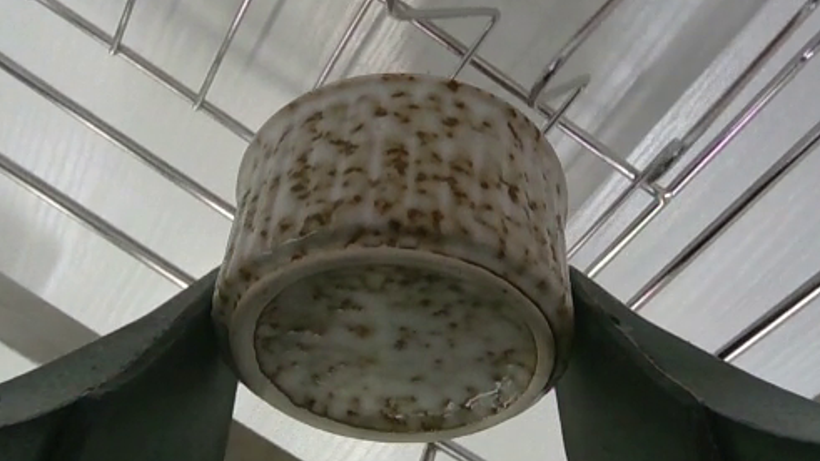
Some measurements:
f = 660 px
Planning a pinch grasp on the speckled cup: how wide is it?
~5.8 cm
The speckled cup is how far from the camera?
~11.2 cm
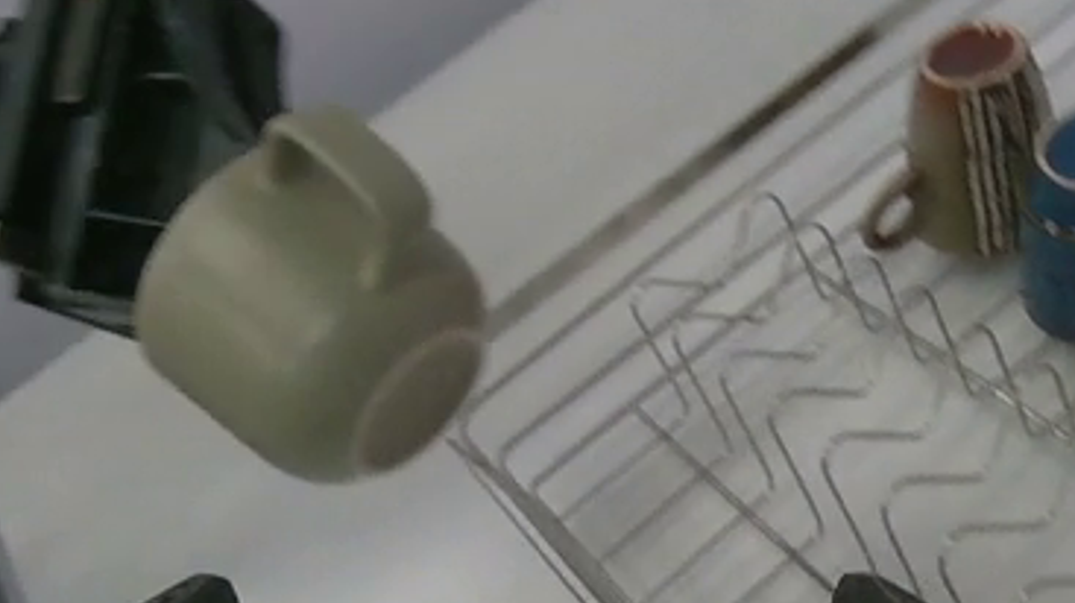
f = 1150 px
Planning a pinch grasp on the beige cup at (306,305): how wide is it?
~7.1 cm
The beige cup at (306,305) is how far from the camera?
~22.5 cm
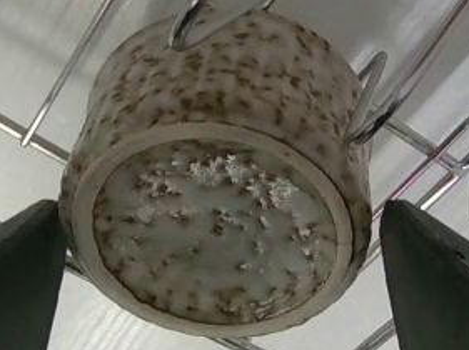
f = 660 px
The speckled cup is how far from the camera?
~13.5 cm
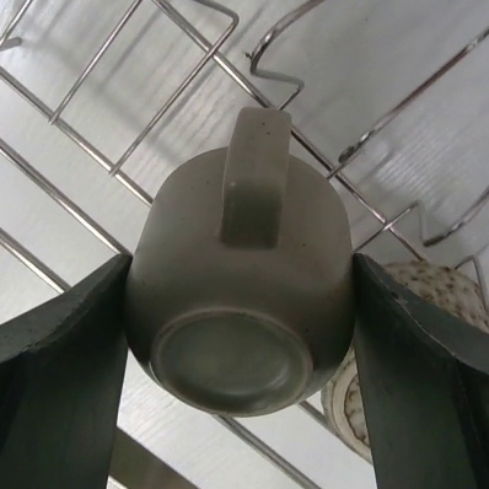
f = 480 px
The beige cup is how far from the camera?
~10.5 cm
